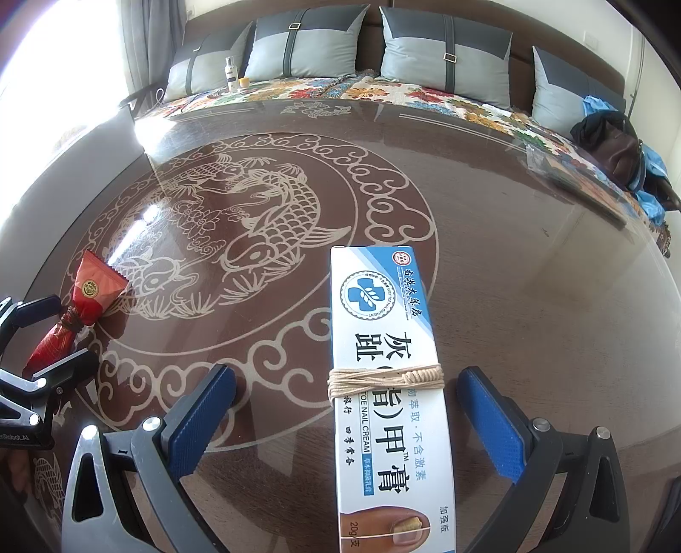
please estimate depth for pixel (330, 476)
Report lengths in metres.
0.089 m
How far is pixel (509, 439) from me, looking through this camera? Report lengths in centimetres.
6.3 cm
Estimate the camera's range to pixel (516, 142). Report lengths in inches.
11.9 in
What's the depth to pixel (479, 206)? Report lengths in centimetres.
18.8 cm
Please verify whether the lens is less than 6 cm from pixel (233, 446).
no
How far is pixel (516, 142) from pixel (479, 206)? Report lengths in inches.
10.4 in
